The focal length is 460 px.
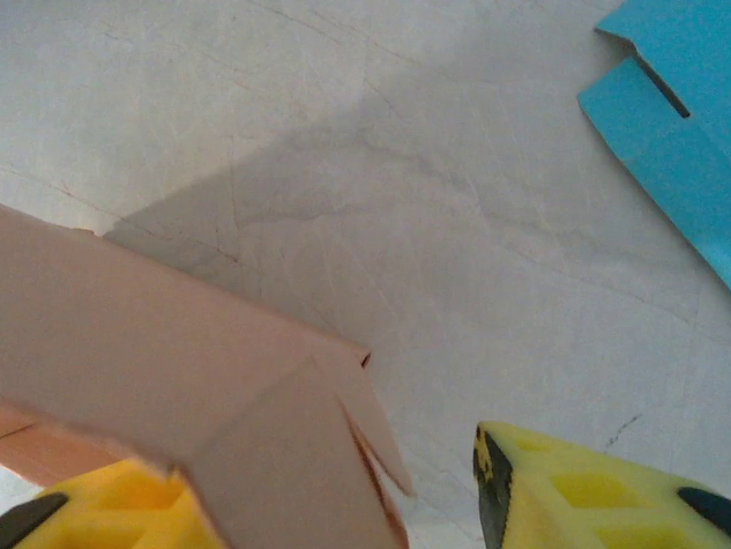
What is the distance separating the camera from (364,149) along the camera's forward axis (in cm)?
20.4

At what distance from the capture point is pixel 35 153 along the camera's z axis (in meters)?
0.230

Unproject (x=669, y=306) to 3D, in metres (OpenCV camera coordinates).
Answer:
(0.127, 0.013, 0.188)

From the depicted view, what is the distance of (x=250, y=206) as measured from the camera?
0.214m

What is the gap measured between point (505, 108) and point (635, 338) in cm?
11.2

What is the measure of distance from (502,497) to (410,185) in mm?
147

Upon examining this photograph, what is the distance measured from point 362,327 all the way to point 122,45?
180 mm

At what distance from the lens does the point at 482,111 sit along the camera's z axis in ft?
0.642

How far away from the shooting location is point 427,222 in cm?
20.2

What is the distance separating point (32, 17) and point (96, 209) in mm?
102

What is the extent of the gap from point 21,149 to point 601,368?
30.0 cm

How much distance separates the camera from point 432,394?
8.08 inches

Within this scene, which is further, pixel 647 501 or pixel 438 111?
pixel 438 111

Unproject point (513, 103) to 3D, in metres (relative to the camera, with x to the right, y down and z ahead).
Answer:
(0.063, -0.073, 0.194)

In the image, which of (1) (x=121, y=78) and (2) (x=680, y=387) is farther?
(1) (x=121, y=78)

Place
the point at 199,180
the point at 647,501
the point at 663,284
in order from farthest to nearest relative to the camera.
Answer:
the point at 199,180
the point at 663,284
the point at 647,501

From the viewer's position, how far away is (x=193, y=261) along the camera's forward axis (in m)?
0.220

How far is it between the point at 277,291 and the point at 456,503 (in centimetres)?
12.7

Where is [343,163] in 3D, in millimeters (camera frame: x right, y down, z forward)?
(-10, -50, 206)

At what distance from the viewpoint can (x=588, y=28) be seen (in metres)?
0.188

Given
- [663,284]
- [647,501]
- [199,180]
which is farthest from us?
[199,180]

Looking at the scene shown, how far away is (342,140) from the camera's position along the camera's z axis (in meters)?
0.205

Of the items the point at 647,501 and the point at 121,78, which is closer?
the point at 647,501
